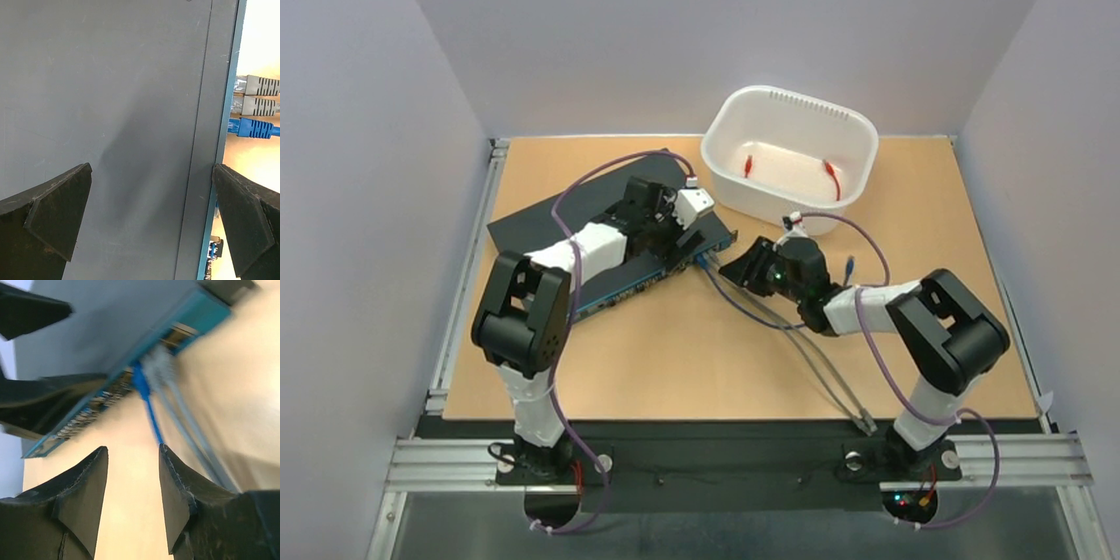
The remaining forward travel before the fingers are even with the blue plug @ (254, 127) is 2 cm.
